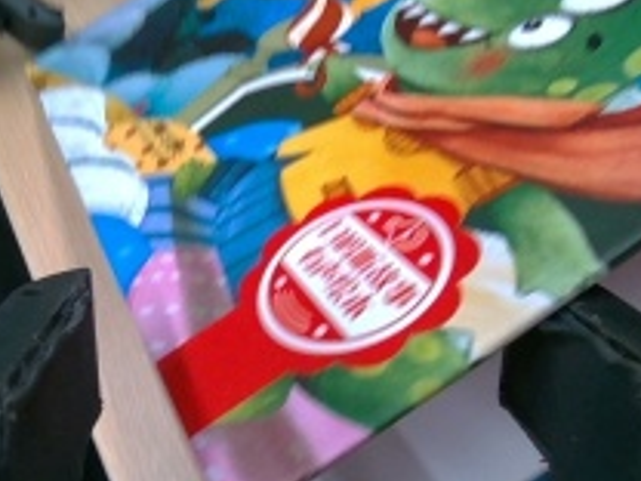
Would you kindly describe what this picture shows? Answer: The picture shows a colourful illustrated item, with a green toothy creature and a red and white badge printed on it, lying beside a light wooden edge between black gripper jaws.
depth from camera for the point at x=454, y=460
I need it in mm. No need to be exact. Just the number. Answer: 141
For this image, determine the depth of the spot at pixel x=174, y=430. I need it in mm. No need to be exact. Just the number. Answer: 156
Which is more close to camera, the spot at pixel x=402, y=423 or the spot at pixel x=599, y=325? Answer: spot at pixel x=599, y=325
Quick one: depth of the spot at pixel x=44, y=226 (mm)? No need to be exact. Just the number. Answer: 204
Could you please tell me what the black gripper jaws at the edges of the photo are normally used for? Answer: They are normally used for gripping and holding objects.
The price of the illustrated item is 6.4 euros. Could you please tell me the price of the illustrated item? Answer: The illustrated item costs 6.4 euros.
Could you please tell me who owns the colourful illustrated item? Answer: I can't tell from the photo.
